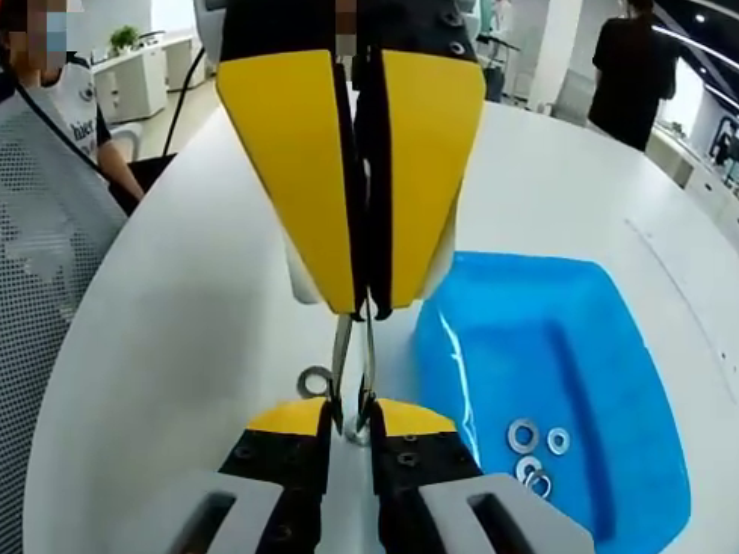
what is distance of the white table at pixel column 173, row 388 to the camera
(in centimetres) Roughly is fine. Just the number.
13
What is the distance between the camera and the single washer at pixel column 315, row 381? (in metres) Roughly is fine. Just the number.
0.15
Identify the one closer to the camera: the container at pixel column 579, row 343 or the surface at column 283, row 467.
surface at column 283, row 467
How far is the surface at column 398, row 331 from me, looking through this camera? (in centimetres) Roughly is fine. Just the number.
18
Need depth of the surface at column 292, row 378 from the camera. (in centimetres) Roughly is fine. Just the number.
15
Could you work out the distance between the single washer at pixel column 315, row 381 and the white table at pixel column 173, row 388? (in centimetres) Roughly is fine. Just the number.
8
